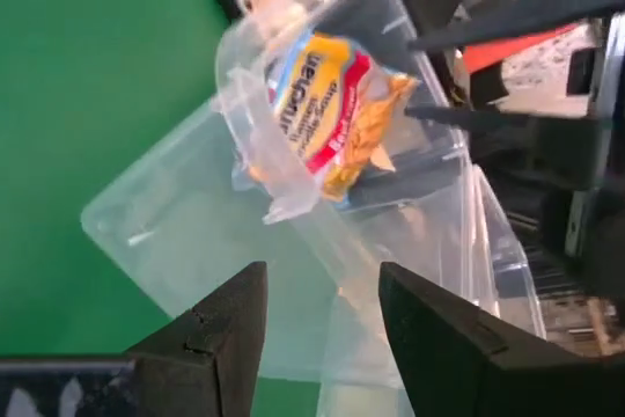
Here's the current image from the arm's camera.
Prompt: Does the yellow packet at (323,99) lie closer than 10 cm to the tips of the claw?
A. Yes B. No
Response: B

